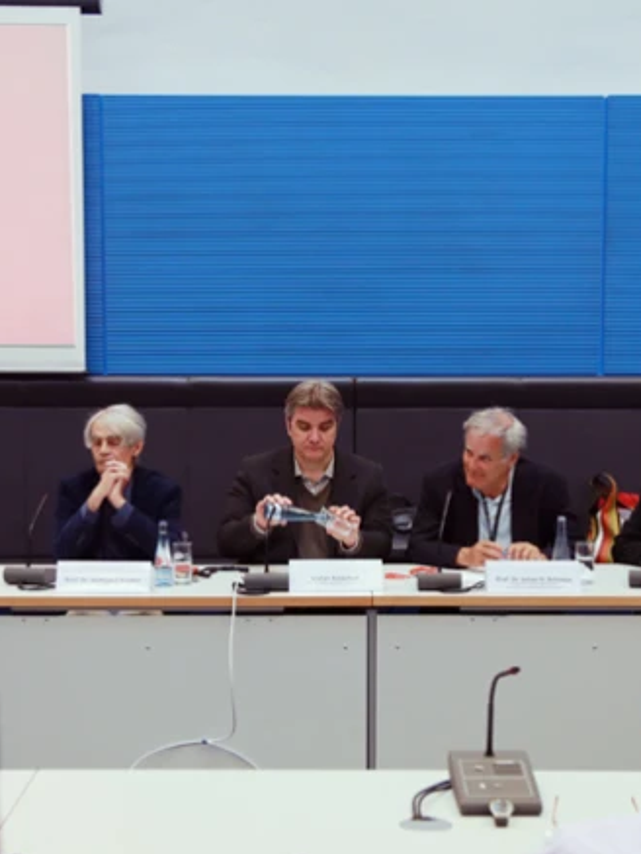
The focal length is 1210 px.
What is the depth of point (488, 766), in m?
1.99
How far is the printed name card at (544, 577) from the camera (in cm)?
353.1
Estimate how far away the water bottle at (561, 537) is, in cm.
384.0
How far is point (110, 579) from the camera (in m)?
3.58
